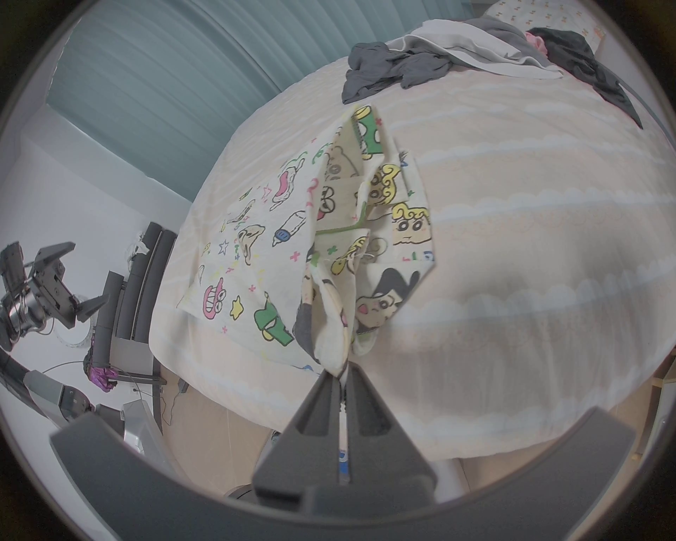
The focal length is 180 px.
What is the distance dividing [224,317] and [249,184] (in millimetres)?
319

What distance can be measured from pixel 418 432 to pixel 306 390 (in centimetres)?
9.4

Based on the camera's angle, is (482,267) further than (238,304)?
No

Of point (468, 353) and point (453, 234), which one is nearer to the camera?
point (468, 353)

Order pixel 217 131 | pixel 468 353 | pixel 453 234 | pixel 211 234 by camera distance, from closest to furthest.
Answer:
pixel 468 353, pixel 453 234, pixel 211 234, pixel 217 131

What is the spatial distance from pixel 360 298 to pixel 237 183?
457mm

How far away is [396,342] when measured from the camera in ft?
0.385

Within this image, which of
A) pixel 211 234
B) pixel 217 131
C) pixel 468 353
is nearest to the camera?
pixel 468 353

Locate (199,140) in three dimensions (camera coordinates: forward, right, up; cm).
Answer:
(115.0, -122.9, 115.8)

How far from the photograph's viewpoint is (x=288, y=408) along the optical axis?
141 mm

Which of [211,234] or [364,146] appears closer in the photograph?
[364,146]

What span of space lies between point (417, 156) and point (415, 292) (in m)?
0.144

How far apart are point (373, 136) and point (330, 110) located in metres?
0.304

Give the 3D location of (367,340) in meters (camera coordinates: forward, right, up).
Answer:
(0.119, 0.020, -0.047)

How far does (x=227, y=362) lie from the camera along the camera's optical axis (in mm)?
194

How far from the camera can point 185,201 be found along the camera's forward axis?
1684mm

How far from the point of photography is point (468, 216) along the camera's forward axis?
0.121 metres

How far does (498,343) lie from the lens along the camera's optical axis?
86mm

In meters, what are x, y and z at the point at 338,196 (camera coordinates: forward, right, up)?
(0.136, 0.001, 0.058)

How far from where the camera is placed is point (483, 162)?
0.126 m

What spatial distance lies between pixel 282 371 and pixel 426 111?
1.164ft

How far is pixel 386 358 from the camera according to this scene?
117 millimetres

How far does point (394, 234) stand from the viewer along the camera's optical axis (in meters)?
0.138
